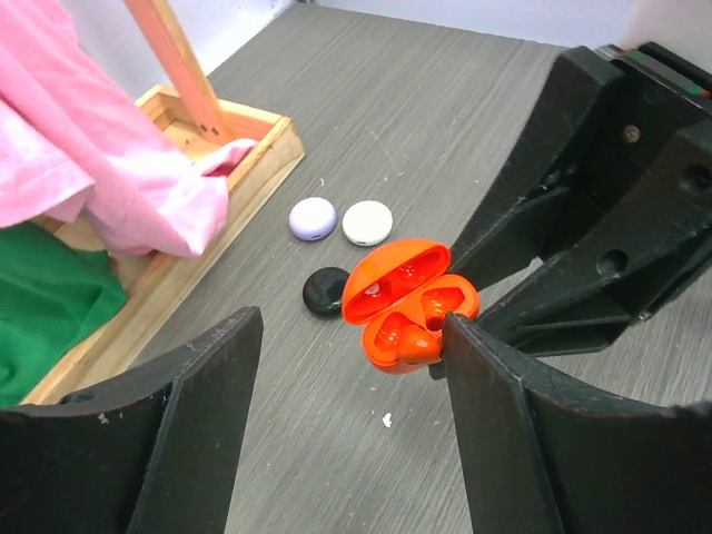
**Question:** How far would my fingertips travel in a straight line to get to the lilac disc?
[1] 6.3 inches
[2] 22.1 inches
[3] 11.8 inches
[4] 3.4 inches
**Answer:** [3]

